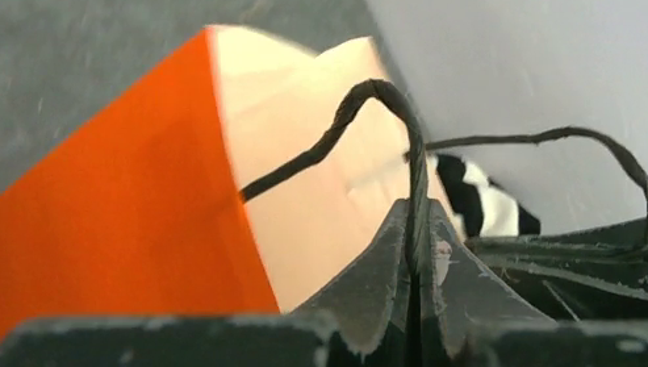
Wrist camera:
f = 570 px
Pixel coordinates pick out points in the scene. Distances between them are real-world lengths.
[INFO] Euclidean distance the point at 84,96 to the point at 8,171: 9.5 centimeters
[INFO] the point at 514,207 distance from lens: 74.6 centimeters
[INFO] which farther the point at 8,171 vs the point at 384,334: The point at 8,171
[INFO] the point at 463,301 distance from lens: 8.1 centimeters
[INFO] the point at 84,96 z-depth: 53.8 centimeters
